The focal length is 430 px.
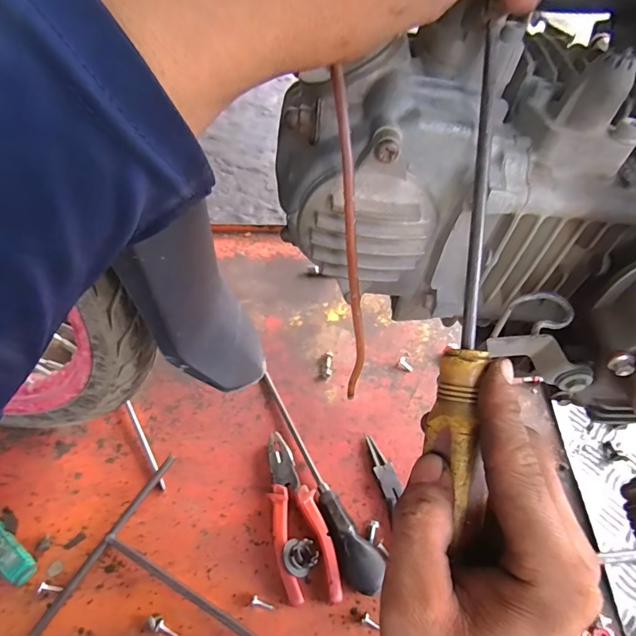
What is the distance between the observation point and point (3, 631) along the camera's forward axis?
366 mm

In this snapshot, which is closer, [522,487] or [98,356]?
[522,487]

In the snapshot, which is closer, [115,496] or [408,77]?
[408,77]

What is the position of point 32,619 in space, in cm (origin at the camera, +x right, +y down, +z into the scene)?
(-26.8, 28.5, 37.4)

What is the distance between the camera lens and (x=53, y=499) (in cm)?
44.7

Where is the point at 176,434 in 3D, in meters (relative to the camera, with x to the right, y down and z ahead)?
(-0.168, 0.142, 0.495)

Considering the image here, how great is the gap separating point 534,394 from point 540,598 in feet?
1.469

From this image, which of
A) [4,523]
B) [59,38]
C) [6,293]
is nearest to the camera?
[59,38]

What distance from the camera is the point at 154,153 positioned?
0.122 meters

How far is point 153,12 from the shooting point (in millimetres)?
106

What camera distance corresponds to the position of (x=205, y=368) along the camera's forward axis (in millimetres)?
305

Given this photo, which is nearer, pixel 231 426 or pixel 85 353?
pixel 85 353

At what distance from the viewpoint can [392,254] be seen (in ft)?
0.727

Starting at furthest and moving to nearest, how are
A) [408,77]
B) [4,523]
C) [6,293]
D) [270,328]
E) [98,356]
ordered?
[270,328] > [4,523] > [98,356] > [408,77] > [6,293]

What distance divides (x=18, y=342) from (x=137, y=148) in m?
0.076

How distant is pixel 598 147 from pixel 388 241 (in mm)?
97

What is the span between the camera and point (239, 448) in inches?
19.00

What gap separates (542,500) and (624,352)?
0.110 m

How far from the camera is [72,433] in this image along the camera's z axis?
0.495 metres

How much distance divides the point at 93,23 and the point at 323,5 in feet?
0.174

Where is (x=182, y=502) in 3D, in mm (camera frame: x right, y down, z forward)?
(-147, 203, 443)

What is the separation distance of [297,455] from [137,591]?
20.4cm

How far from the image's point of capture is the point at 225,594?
386 millimetres
